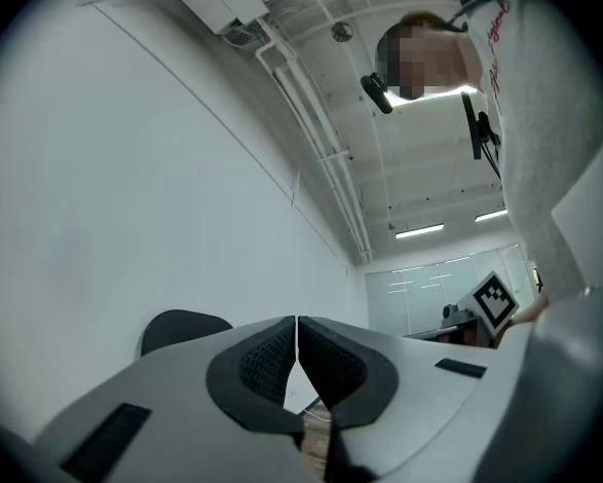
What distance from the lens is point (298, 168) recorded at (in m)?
2.036

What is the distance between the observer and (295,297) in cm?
132.7

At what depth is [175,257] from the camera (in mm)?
537

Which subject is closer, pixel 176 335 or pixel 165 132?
pixel 176 335

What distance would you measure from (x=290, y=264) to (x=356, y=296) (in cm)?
343.9

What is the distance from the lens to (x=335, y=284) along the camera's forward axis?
2469 millimetres

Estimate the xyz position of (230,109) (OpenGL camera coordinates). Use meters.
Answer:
(-0.560, 1.075, -0.962)

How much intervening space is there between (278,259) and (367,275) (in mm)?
3990

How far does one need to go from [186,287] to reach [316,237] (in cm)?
173.1

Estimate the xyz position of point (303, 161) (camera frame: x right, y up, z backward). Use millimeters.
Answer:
(39, 1251, -2285)

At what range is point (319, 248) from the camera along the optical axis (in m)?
2.155

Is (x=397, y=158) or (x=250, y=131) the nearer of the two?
(x=250, y=131)

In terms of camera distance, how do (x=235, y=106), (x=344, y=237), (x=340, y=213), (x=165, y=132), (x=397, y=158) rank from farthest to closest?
(x=344, y=237) > (x=340, y=213) > (x=397, y=158) > (x=235, y=106) > (x=165, y=132)

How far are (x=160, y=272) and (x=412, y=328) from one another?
193.19 inches

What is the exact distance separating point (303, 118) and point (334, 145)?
0.456 m

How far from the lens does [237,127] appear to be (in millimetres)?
1022

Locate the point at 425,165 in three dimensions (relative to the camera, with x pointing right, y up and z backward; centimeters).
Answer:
(263.9, 159.6, -262.8)

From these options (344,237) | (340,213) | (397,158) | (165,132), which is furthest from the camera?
(344,237)

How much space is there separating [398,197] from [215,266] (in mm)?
4180

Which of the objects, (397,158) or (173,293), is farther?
(397,158)

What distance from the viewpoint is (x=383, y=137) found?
2.293 meters

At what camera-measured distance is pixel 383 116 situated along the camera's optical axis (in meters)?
1.973

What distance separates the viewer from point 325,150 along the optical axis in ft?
5.490
